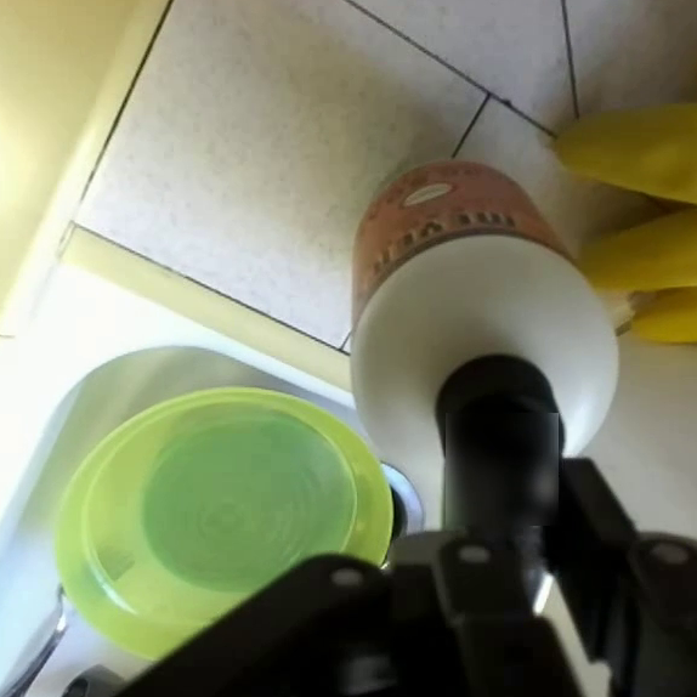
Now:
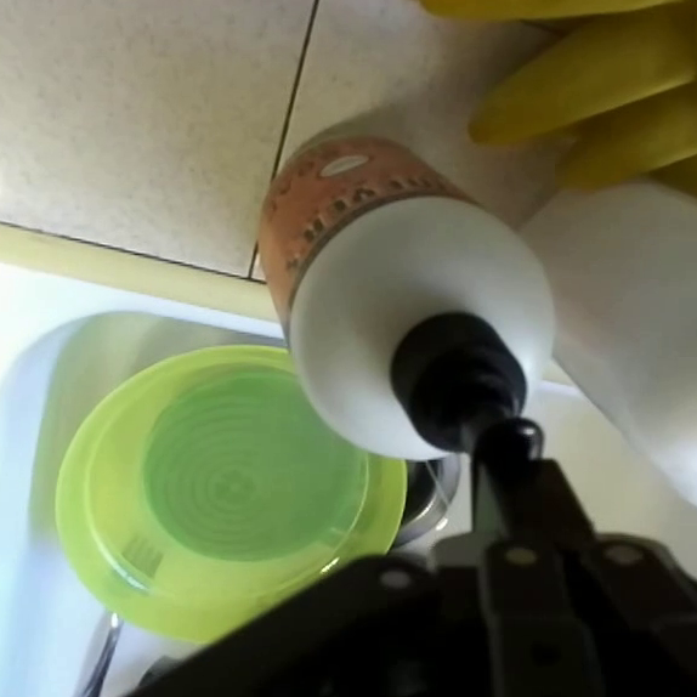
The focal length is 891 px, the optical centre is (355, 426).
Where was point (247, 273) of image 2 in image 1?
[339, 345]
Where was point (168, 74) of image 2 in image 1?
[325, 160]
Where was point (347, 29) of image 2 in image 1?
[488, 159]
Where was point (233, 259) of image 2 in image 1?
[333, 330]
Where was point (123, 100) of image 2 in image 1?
[280, 172]
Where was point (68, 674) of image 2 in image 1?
[0, 667]
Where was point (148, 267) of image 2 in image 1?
[254, 321]
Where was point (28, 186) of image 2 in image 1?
[172, 227]
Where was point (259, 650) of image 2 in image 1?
on the gripper
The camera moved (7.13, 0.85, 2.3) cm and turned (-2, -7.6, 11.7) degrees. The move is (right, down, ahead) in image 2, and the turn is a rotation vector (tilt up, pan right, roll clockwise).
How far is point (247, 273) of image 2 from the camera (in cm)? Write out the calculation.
Match in image 1: (339, 345)
Lens distortion: small
With the camera's turn undone = (339, 345) rotated by (2, 7.6, -11.7) degrees = (437, 306)
Parallax in x = 437 - 247 = 190 px
Pixels from centre = 437 - 355 = 82 px
Depth = (focal length × move right - pixels from centre × move ahead) / parallax = (891 × 7.13 - 82 × 2.3) / 190 = (6352.83 - 188.6) / 190 = 6164.23 / 190 = 32.4 cm
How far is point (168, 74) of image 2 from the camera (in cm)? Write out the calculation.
Match in image 1: (325, 160)
Lens distortion: small
With the camera's turn undone = (325, 160) rotated by (2, 7.6, -11.7) degrees = (386, 126)
Parallax in x = 386 - 168 = 218 px
Pixels from centre = 386 - 355 = 31 px
Depth = (focal length × move right - pixels from centre × move ahead) / parallax = (891 × 7.13 - 31 × 2.3) / 218 = (6352.83 - 71.3) / 218 = 6281.53 / 218 = 28.8 cm
